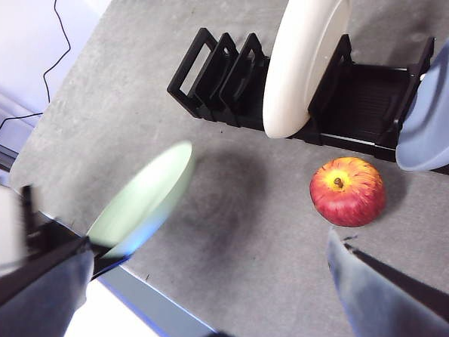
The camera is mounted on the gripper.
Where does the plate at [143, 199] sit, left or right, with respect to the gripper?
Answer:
left
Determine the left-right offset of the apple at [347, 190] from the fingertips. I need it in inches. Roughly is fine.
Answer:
5 inches to the right
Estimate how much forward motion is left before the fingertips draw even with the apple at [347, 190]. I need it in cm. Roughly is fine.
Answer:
20 centimetres
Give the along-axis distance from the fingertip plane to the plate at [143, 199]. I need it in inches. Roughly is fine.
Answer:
12 inches
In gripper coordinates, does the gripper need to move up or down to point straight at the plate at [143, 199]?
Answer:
down
